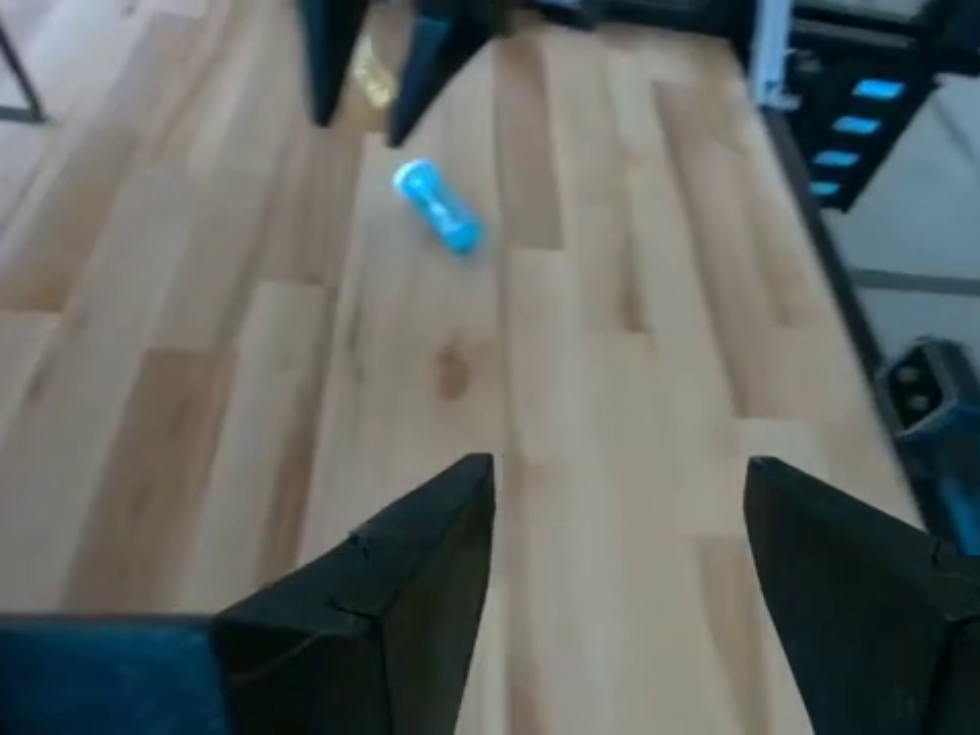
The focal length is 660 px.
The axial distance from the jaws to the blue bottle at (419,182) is 33.0 cm.
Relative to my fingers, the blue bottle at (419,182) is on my left.
